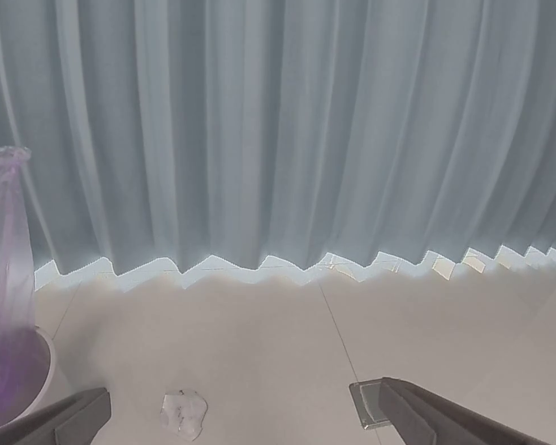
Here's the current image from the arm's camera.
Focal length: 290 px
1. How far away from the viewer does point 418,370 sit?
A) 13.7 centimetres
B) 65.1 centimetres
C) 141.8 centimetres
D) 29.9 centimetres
B
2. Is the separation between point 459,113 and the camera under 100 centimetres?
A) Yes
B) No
A
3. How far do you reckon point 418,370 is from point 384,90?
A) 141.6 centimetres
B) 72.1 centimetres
B
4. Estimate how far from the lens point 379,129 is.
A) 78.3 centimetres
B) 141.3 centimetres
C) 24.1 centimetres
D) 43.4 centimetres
A
